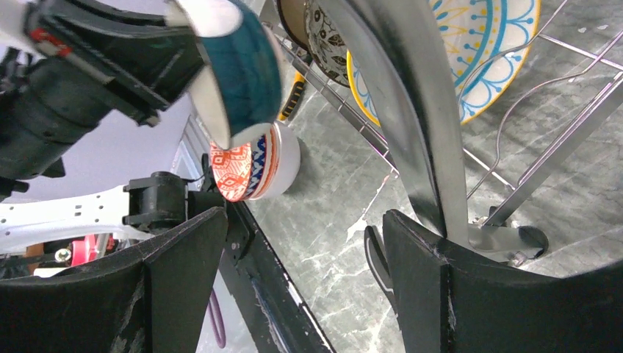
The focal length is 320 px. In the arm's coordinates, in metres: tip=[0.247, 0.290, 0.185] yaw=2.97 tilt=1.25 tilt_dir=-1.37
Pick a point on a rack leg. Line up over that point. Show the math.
Rack leg: pixel (606, 102)
Going straight down, the gripper lands at: (465, 228)
Offset right in the picture: about 0.101 m
Offset up in the picture: about 0.078 m
Picture right, in the arm's axes = (cos(yaw), sin(yaw)) = (cos(2.97), sin(2.97)) = (-0.985, 0.171)
Picture up, in the arm's axes = (-sin(yaw), cos(yaw)) = (-0.171, -0.985)
Move = offset right * picture right + offset up * picture up = 0.101 * (-0.985, 0.171) + 0.078 * (-0.171, -0.985) = (-0.113, -0.060) m
New position = tip + move = (0.247, 0.290) + (-0.113, -0.060) = (0.134, 0.230) m
Length of the move = sqrt((-0.113)^2 + (-0.060)^2) = 0.128 m
Lined up already (within 0.02 m)? 0.128 >= 0.02, so no
